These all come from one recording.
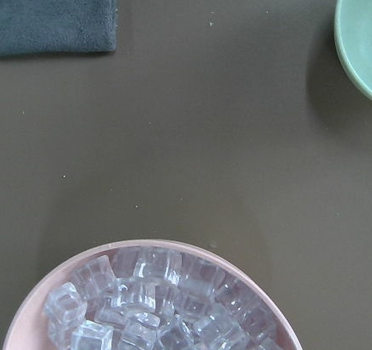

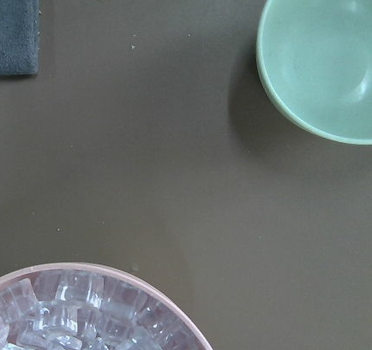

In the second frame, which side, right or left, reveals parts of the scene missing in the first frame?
Right.
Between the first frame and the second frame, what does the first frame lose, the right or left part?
Right.
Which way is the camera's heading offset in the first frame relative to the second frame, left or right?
Left.
